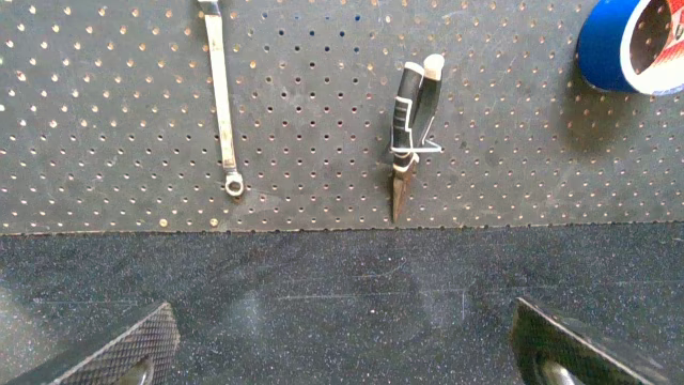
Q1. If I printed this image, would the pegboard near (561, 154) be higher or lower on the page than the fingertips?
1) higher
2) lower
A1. 1) higher

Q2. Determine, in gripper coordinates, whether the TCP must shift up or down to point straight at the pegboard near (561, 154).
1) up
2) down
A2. 2) down

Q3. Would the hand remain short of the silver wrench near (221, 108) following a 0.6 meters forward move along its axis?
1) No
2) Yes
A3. 1) No

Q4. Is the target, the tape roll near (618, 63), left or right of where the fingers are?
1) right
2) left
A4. 1) right

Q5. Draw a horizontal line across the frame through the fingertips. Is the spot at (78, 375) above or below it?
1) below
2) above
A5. 1) below

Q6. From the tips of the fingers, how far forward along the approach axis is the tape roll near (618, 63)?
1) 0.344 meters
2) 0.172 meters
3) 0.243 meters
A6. 3) 0.243 meters

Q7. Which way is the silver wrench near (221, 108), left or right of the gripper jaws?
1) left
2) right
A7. 1) left

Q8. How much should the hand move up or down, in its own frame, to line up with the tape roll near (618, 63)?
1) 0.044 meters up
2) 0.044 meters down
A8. 1) 0.044 meters up

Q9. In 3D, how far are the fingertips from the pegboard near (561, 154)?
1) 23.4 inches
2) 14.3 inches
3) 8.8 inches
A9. 2) 14.3 inches

